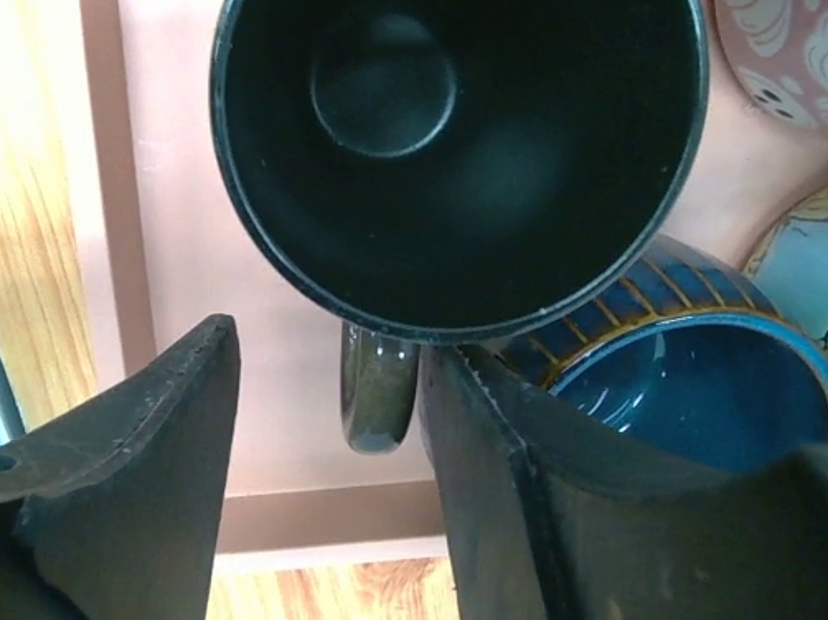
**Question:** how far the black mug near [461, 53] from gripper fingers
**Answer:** 3 inches

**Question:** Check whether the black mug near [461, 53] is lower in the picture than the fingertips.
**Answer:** no

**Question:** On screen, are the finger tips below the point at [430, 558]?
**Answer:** no

